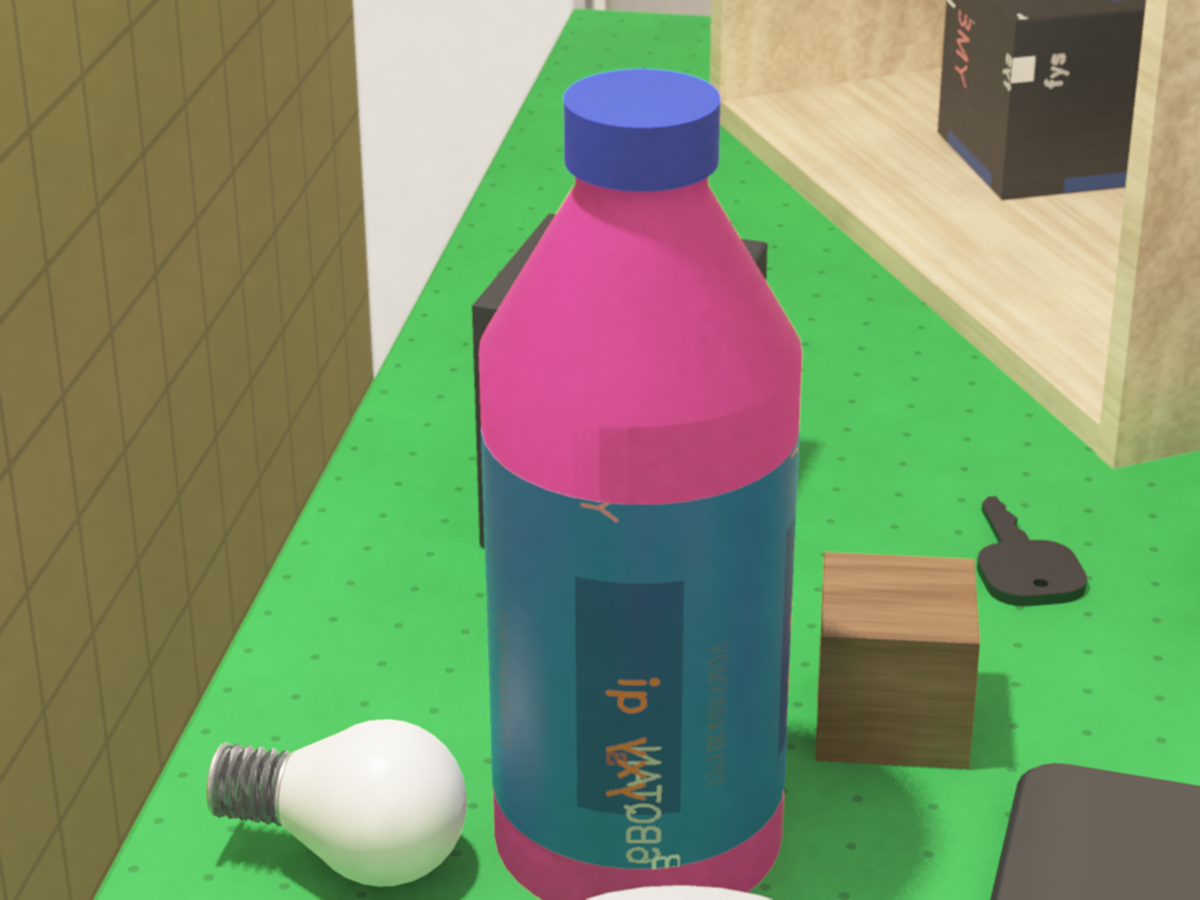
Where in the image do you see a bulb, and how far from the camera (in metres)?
[352,798], 0.522 metres

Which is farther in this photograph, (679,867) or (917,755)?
(917,755)

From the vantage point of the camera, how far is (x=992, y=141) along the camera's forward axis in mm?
837

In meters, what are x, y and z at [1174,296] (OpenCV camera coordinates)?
(0.157, -0.042, 0.677)

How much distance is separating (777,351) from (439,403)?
10.33 inches

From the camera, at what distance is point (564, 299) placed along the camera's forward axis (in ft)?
1.557

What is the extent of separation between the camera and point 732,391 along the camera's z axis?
0.474 meters

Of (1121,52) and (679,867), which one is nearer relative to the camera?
(679,867)

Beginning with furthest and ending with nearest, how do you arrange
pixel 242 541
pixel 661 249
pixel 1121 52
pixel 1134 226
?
1. pixel 242 541
2. pixel 1121 52
3. pixel 1134 226
4. pixel 661 249

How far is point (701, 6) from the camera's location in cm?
205.3

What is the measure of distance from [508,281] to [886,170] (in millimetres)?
261

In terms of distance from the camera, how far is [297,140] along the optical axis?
99.4 centimetres

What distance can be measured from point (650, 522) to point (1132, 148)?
241 mm

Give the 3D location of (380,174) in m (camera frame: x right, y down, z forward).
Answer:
(-0.273, -0.342, 3.068)

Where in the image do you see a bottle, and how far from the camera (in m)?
(639,517), 0.480 m

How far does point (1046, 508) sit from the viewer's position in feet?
2.230

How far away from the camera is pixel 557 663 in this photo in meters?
0.503

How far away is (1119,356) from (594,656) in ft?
0.805

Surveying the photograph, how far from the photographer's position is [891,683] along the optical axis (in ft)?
1.861
